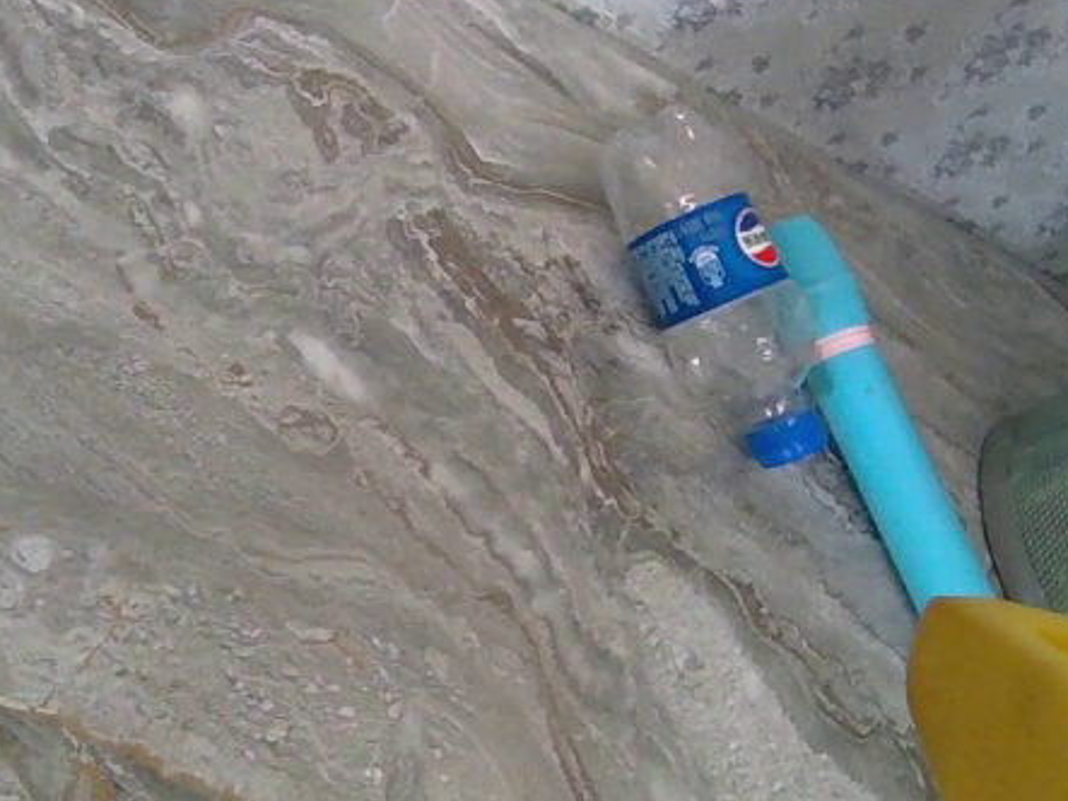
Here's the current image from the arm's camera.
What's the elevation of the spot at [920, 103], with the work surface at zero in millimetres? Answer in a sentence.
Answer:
The spot at [920, 103] is 45 mm above the work surface.
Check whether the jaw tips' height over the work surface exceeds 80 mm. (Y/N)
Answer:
Y
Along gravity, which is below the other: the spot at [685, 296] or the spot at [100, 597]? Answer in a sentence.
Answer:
The one that's lower is the spot at [100, 597].
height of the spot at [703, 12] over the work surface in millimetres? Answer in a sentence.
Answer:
Relative to the work surface, the height of the spot at [703, 12] is 25 mm.
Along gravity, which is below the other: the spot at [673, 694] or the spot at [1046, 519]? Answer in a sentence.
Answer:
The one that's lower is the spot at [673, 694].
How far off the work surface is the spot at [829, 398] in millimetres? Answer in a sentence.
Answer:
Relative to the work surface, the height of the spot at [829, 398] is 17 mm.
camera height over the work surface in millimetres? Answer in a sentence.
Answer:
The camera is 266 mm above the work surface.
